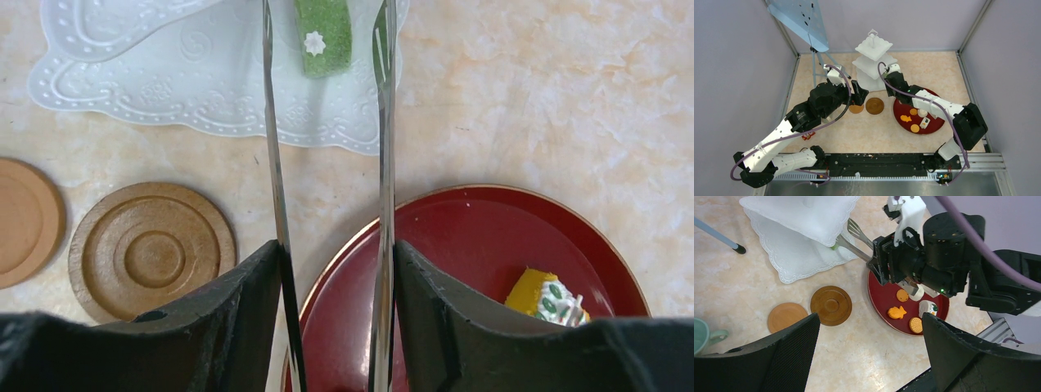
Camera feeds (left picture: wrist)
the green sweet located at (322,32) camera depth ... 23 cm.
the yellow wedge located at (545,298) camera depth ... 26 cm.
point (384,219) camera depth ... 27 cm.
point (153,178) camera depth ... 26 cm.
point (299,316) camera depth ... 25 cm.
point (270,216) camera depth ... 27 cm.
